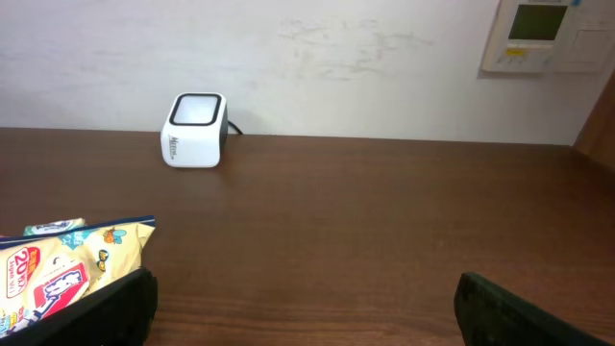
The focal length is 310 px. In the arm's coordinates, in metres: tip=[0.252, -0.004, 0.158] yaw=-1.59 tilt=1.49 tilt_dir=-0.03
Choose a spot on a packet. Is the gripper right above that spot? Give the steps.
Packet: at (61, 264)
Where the gripper would land: below the image
Gap right in the image ≈ -0.193 m
Gap up in the image ≈ 0.115 m
Image right, in the arm's axes = (cos(yaw), sin(yaw)) = (cos(-1.59), sin(-1.59)) = (-0.019, -1.000)
Image up, in the arm's axes = (-sin(yaw), cos(yaw)) = (1.000, -0.019)
Move = gap right × image right + gap up × image up = -0.193 × (-0.019, -1.000) + 0.115 × (1.000, -0.019) = (0.119, 0.191) m
Target = tip + move = (0.252, -0.004) + (0.119, 0.191) = (0.371, 0.187) m
Distance to move = √(0.119² + 0.191²) = 0.225 m
Lined up (within 0.02 m)? 0.225 ≥ 0.02, so no
